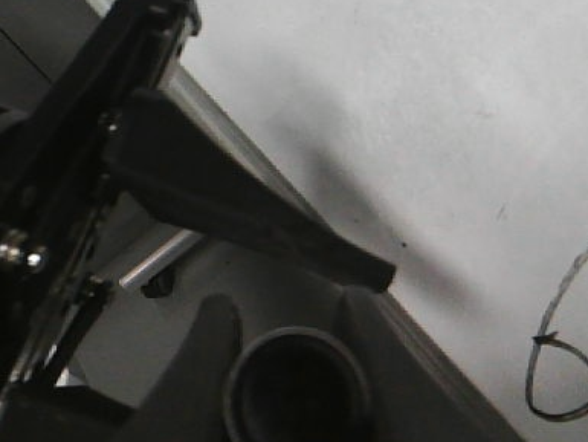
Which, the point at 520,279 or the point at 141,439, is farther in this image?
the point at 520,279

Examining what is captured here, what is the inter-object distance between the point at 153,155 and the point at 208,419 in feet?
0.336

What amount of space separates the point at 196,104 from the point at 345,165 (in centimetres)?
11.5

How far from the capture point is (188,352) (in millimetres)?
95

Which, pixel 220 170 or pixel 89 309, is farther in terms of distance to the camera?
pixel 89 309

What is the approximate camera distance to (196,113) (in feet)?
1.222

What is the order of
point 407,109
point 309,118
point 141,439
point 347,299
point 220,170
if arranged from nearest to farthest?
point 141,439 < point 347,299 < point 220,170 < point 407,109 < point 309,118

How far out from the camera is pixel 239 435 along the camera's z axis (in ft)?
0.269

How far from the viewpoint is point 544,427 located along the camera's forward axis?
24.0 cm

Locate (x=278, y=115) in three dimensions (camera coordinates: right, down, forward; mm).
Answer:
(-7, -46, 320)

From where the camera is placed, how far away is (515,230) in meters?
0.234

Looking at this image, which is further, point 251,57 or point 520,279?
point 251,57

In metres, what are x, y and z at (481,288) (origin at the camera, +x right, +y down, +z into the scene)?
(0.061, 0.022, 0.249)

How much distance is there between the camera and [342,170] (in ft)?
0.961

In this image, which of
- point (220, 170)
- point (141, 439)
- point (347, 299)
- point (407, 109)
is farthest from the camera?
point (407, 109)

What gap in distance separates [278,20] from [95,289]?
13.9cm

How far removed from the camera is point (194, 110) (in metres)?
0.373

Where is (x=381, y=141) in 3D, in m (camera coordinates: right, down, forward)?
(0.032, -0.029, 0.272)

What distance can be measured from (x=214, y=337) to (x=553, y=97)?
0.153m

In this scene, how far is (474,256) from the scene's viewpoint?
0.249m

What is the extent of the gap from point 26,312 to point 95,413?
0.099 feet

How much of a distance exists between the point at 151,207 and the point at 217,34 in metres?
0.169

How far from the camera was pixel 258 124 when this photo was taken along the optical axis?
0.335 meters
